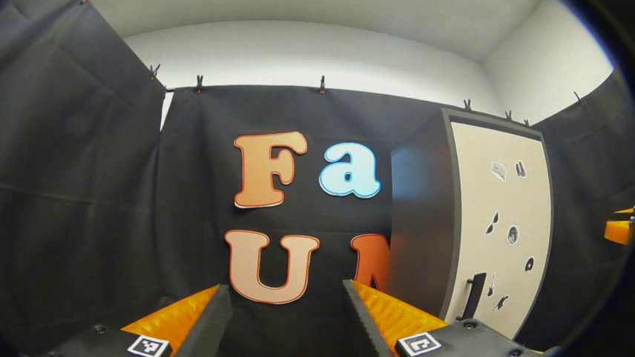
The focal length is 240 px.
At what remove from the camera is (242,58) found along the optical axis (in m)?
1.462

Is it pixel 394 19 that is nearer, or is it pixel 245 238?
pixel 245 238

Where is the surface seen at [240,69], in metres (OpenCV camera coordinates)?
(-0.514, -0.880, 1.436)

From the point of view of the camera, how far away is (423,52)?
1687 mm

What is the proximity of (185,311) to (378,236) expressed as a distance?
0.834 meters

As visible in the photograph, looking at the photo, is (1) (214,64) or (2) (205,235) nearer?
(2) (205,235)

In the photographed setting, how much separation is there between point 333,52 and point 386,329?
6.089ft

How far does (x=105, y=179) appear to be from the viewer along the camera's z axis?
19.97 inches

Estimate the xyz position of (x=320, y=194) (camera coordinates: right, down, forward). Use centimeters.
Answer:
(1.4, 7.0, 91.2)

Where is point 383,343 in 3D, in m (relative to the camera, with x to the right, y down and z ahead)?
(0.032, 0.080, 0.076)

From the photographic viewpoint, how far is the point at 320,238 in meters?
0.863

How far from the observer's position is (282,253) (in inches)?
33.23

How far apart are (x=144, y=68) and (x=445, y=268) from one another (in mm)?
1229

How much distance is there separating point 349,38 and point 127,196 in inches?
75.73

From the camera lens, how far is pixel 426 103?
1.076m

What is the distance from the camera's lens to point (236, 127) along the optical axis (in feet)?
3.103

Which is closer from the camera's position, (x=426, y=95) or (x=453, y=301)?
(x=453, y=301)

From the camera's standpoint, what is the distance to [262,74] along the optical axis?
1.430 metres

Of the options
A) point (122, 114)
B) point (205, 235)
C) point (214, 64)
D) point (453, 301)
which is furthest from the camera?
point (214, 64)

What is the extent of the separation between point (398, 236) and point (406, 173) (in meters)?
0.214

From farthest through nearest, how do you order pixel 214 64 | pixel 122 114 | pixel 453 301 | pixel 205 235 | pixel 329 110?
pixel 214 64 > pixel 329 110 > pixel 205 235 > pixel 122 114 > pixel 453 301

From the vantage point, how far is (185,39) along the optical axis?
58.76 inches

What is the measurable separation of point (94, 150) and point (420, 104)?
4.472ft
